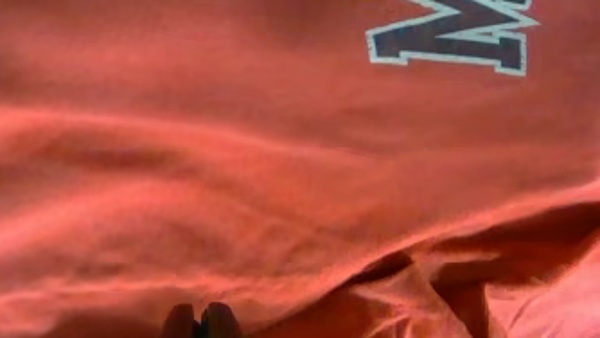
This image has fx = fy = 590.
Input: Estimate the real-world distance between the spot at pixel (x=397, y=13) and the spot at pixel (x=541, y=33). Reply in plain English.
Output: Looks like 4.4 centimetres.
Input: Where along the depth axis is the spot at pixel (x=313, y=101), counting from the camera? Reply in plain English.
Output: That's 14.9 centimetres.
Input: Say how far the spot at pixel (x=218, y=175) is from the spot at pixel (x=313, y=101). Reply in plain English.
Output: ~3.1 centimetres
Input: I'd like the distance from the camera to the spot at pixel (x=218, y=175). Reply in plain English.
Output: Approximately 15.0 centimetres.
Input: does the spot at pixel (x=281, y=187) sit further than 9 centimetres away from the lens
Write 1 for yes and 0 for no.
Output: 1
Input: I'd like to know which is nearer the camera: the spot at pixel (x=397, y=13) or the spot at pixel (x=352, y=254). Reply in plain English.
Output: That's the spot at pixel (x=397, y=13).
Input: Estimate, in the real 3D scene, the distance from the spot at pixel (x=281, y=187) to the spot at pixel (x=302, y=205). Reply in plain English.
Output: Best guess: 1.0 centimetres.
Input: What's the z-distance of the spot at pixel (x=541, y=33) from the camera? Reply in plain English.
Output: The camera is 16.3 centimetres from the spot at pixel (x=541, y=33).
